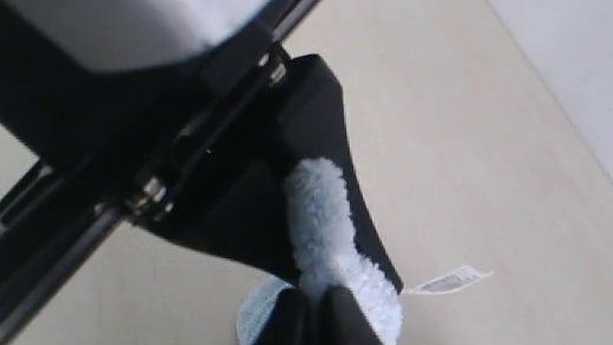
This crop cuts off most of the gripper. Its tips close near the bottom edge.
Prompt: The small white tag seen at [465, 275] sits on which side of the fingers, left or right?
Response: right

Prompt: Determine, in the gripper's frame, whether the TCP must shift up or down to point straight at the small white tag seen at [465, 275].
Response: down

